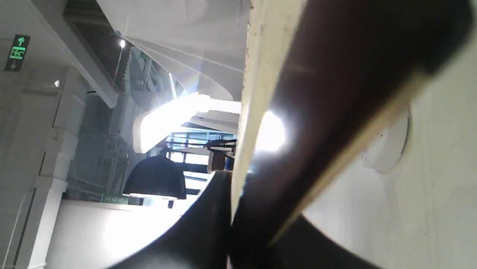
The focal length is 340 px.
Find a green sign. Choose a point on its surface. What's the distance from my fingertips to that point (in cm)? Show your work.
Where the fingertips would meet: at (242, 198), depth ≈ 12.1 cm
Green sign: at (16, 52), depth ≈ 350.8 cm
Forward = object depth − fingertip depth = 350.8 − 12.1 = 338.7 cm
Right of the fingertips ≈ -233.7 cm
Down from the fingertips ≈ -67.6 cm
Distance = √(forward² + right² + down²) = √(338.7² + (-233.7)² + (-67.6)²) = 417.0 cm
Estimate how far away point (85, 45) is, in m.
4.337
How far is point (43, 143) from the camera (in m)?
4.445
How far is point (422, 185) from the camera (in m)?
0.463
